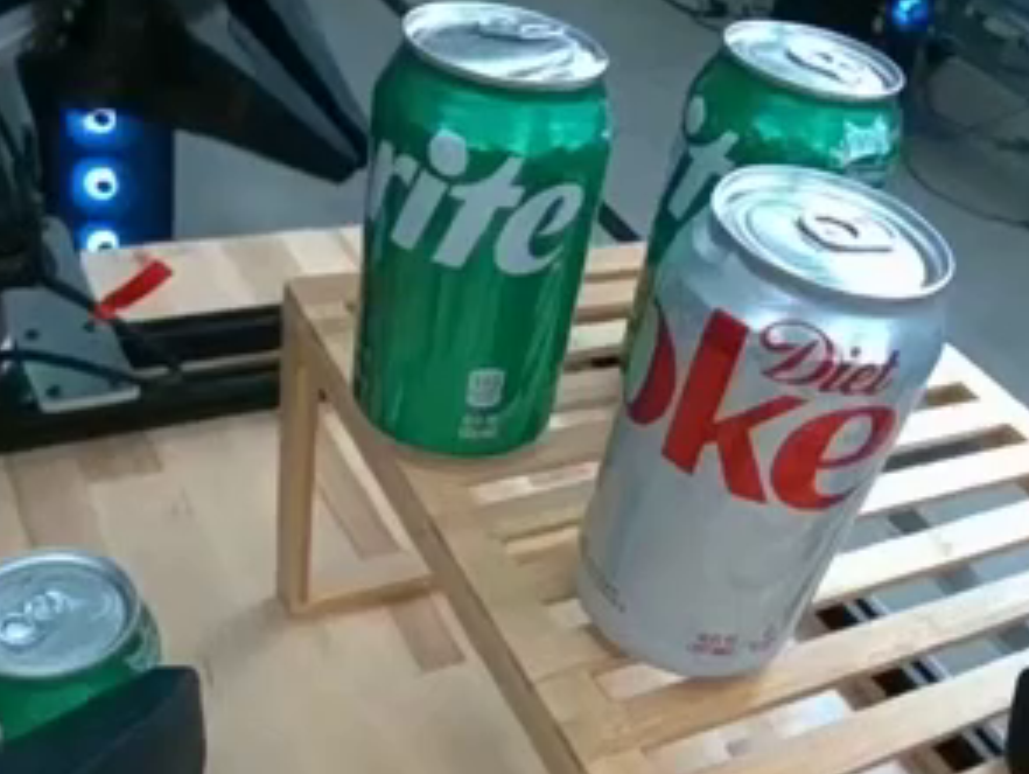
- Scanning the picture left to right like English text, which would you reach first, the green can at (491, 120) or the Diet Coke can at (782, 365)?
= the green can
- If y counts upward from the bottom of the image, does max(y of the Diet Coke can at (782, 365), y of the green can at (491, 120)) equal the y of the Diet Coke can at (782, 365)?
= no
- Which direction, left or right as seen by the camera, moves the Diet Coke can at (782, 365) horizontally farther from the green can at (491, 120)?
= right
